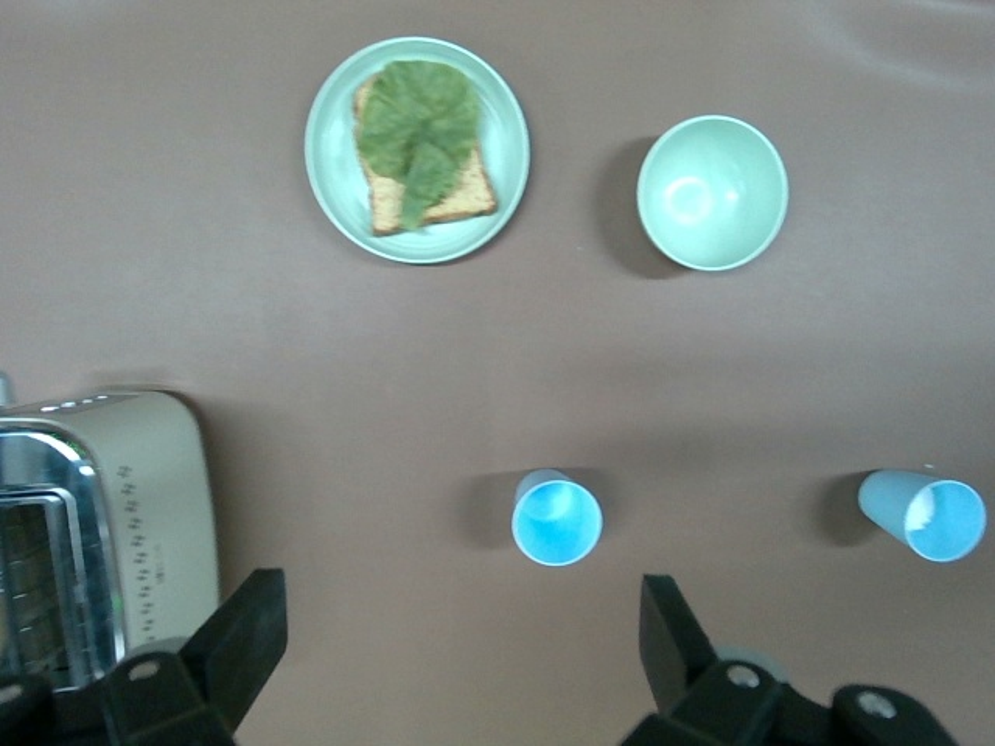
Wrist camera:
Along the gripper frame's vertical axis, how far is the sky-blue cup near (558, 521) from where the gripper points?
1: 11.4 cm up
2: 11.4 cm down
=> 2
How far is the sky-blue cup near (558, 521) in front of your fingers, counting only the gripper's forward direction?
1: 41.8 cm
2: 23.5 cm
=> 1
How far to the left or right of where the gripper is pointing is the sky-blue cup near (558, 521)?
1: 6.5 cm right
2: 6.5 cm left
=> 1
